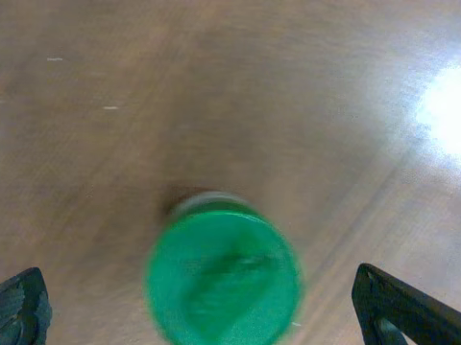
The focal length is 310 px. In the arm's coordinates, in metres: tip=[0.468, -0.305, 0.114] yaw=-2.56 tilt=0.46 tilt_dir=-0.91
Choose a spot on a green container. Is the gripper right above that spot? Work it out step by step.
Green container: at (207, 307)
Going straight down, the gripper lands at: (207, 223)
Error right in the picture: about 0.002 m
Error up in the picture: about -0.024 m
Picture right, in the arm's axes = (cos(yaw), sin(yaw)) = (cos(-2.56), sin(-2.56)) = (-0.836, -0.549)
Picture up, in the arm's axes = (-sin(yaw), cos(yaw)) = (0.549, -0.836)
Move = error right * picture right + error up * picture up = 0.002 * (-0.836, -0.549) + (-0.024) * (0.549, -0.836) = (-0.015, 0.019) m
New position = tip + move = (0.468, -0.305) + (-0.015, 0.019) = (0.453, -0.286) m
Length of the move = sqrt((-0.015)^2 + 0.019^2) = 0.024 m
Lined up (within 0.02 m)? 0.024 >= 0.02, so no
